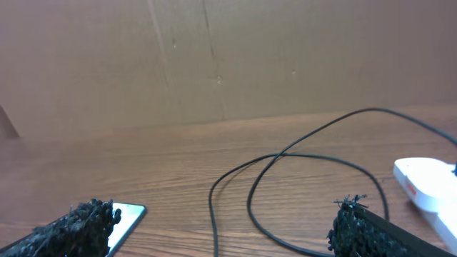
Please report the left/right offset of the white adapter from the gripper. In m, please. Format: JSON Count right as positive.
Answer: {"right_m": 0.229}
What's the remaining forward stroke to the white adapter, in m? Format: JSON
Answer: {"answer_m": 0.147}
